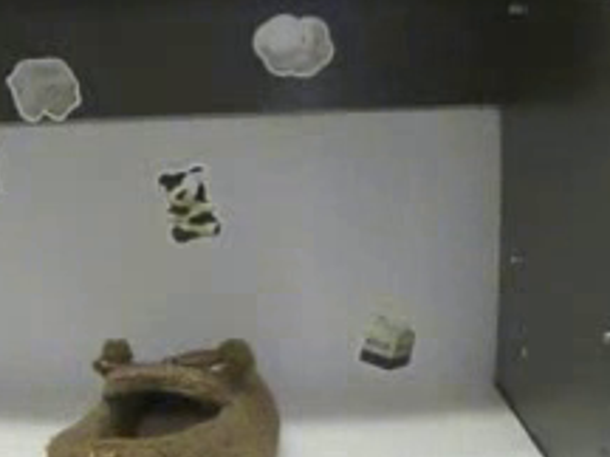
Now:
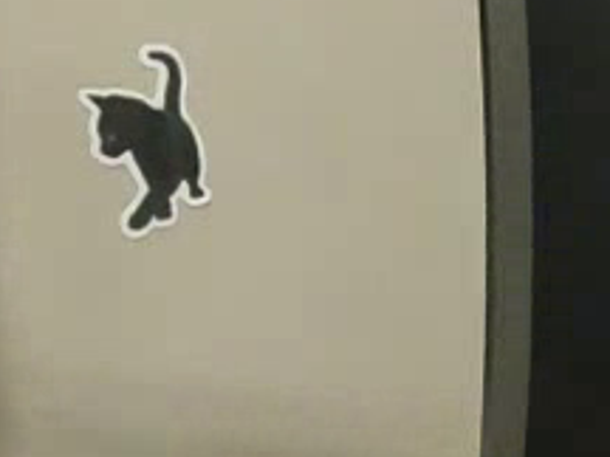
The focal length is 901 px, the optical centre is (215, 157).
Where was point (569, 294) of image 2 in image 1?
out of view
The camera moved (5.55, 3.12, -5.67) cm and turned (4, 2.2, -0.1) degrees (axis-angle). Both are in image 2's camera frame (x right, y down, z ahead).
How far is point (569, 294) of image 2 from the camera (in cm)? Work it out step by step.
In image 1: out of view, so can't triangulate
Depth by eye ~ 83.5 cm
